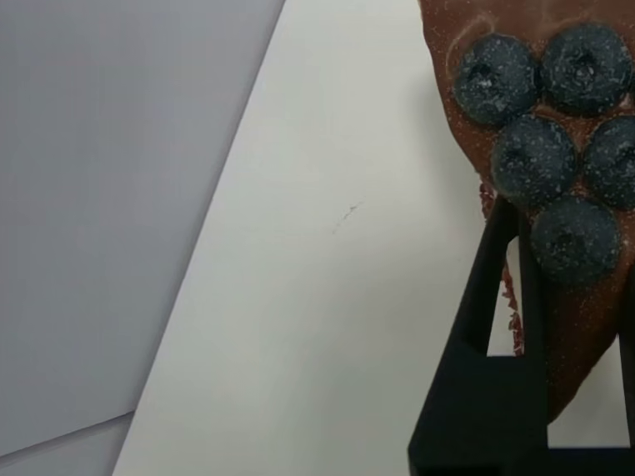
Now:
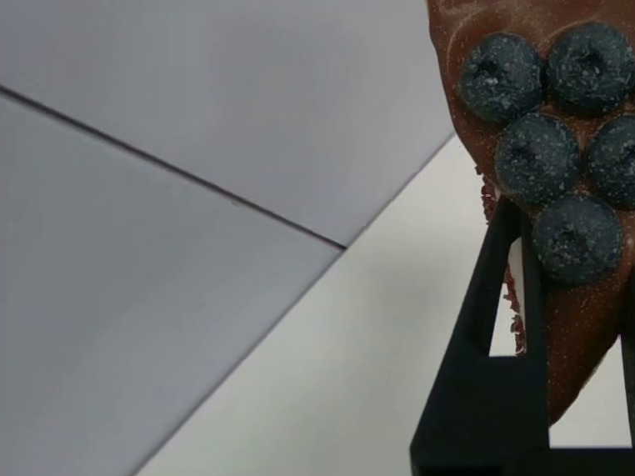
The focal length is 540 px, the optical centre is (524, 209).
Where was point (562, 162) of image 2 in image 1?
moved
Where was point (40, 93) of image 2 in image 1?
out of view
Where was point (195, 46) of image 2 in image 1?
out of view
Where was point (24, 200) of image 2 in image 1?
out of view
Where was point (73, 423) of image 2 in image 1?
out of view
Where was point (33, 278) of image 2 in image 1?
out of view
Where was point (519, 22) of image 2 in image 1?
moved
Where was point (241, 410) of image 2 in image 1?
out of view
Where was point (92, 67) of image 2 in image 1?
out of view
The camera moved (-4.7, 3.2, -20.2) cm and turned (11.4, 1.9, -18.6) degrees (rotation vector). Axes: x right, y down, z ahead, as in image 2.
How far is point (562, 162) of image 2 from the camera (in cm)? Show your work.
In image 1: it moved, so can't triangulate
Depth by eye: about 9.9 cm
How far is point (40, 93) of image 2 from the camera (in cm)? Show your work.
In image 1: out of view, so can't triangulate
Depth by eye: about 19.1 cm
